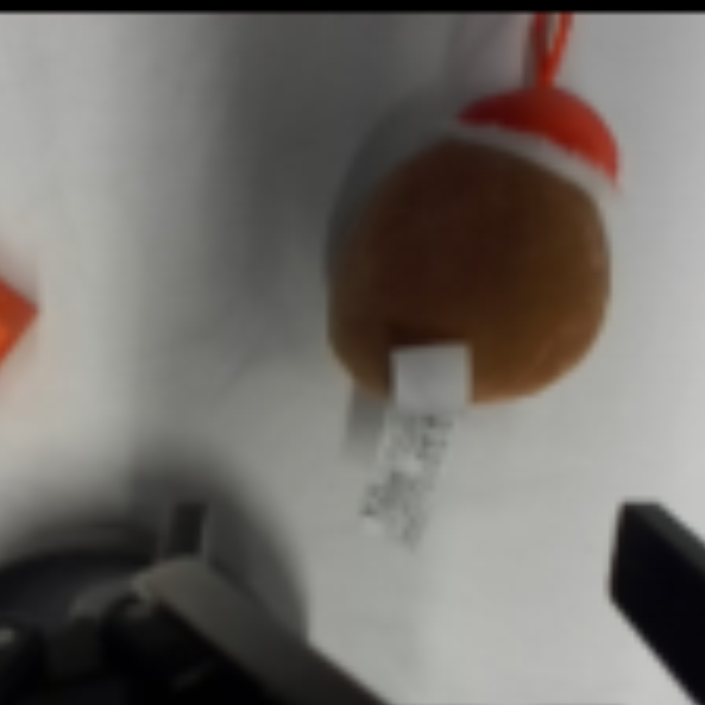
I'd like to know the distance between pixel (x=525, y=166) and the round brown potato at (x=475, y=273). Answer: Approx. 41 mm
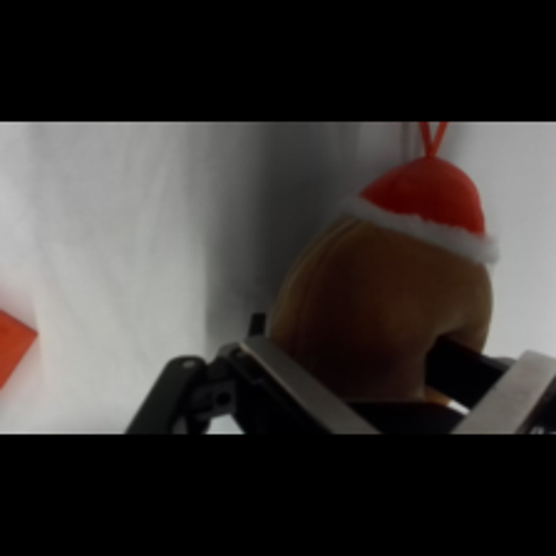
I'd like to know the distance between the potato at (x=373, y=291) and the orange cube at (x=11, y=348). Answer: Approx. 187 mm
